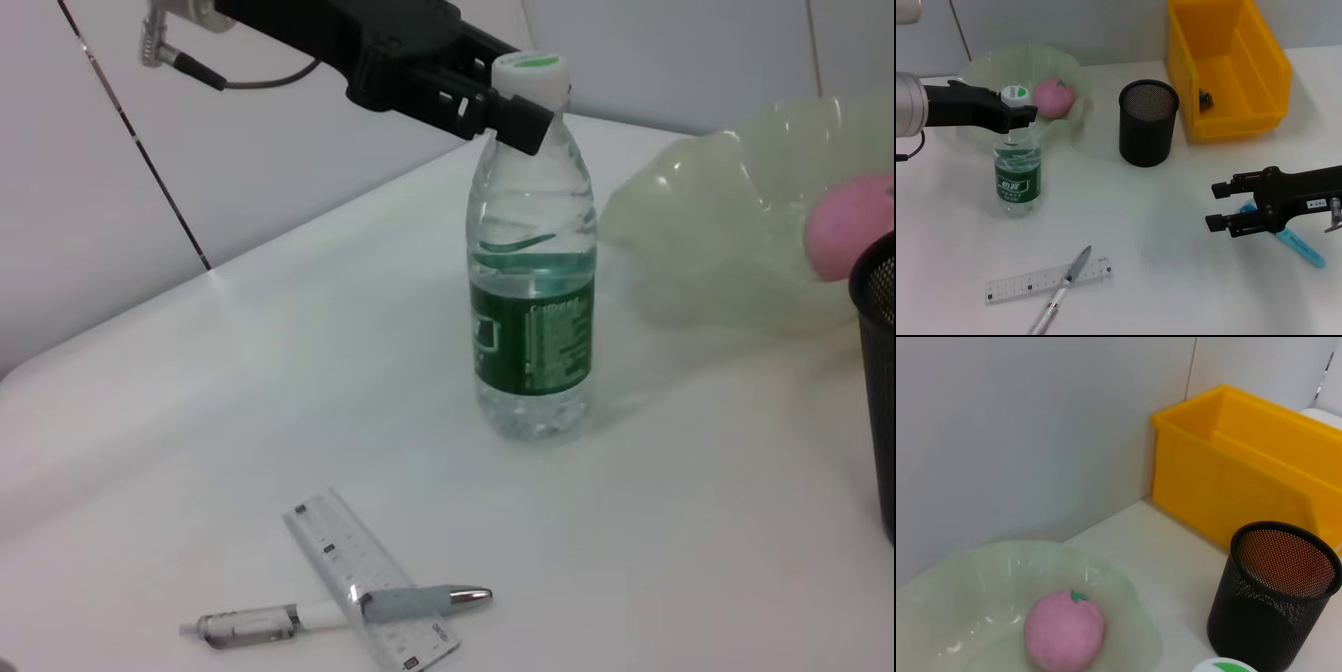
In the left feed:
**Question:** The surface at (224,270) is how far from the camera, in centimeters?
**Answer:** Roughly 81.5 centimeters from the viewpoint.

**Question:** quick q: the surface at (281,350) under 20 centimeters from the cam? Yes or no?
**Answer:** No

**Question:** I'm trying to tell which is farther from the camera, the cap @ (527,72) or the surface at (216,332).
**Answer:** Looks like the surface at (216,332).

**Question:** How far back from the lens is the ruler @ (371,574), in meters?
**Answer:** Somewhere near 0.384 meters.

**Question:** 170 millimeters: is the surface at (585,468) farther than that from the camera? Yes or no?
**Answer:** Yes

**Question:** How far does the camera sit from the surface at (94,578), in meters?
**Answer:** Depth: 0.458 meters.

